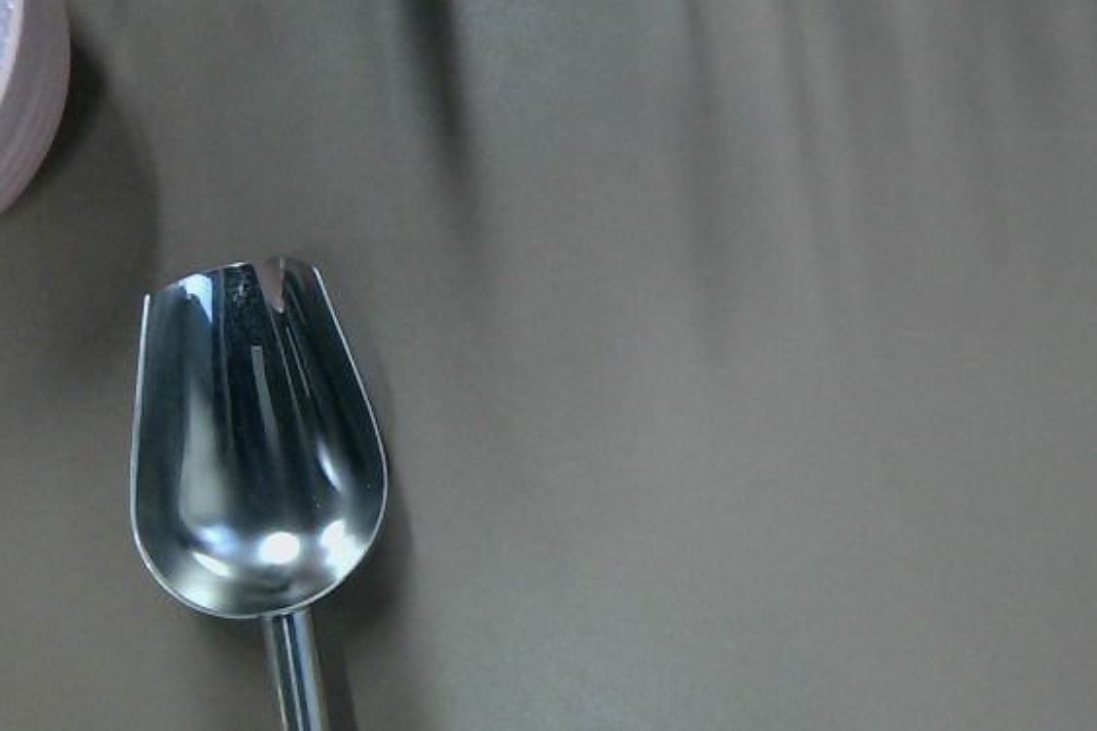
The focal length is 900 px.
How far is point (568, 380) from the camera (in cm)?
40.0
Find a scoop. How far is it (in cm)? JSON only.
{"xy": [257, 457], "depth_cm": 36.5}
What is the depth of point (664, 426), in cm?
40.3
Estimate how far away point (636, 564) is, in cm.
40.2
